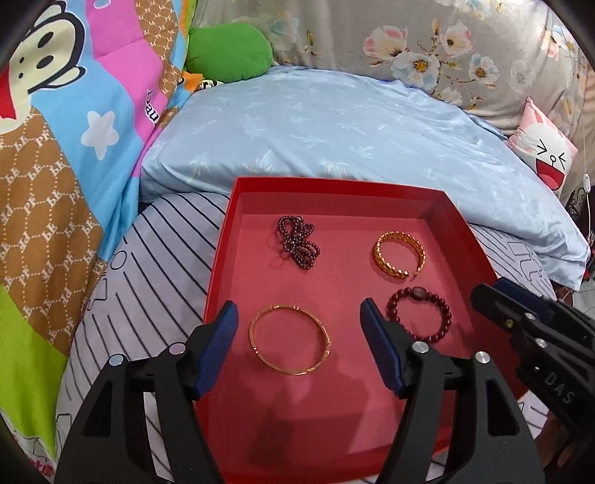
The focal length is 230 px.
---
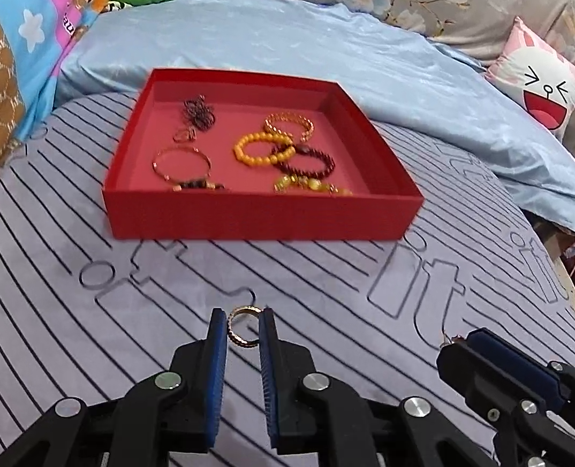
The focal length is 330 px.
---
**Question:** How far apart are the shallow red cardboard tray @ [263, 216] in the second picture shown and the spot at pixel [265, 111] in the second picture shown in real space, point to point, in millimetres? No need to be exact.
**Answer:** They're about 223 millimetres apart.

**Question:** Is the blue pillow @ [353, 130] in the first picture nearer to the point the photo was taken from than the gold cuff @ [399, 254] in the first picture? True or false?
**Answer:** False.

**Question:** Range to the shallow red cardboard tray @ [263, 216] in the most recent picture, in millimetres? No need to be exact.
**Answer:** 228 millimetres.

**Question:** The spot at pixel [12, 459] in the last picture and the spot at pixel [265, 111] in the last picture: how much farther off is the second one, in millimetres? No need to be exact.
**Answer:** Estimated 361 millimetres.

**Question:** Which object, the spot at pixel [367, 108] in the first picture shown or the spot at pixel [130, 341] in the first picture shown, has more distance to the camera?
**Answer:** The more distant is the spot at pixel [367, 108] in the first picture shown.

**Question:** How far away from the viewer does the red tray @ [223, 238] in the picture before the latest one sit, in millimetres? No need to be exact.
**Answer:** Roughly 165 millimetres.

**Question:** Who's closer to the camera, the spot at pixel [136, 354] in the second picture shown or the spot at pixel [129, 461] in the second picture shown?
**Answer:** The spot at pixel [129, 461] in the second picture shown is the nearer one.

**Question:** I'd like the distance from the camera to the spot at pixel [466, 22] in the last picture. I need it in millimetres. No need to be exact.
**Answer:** Depth: 938 millimetres.

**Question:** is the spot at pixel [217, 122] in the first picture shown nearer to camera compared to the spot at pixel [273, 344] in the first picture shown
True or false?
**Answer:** False.

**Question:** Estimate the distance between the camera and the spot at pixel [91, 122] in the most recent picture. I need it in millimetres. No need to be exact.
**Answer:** It's about 323 millimetres away.

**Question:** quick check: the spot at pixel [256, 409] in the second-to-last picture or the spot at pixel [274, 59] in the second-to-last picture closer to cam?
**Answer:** The spot at pixel [256, 409] in the second-to-last picture.

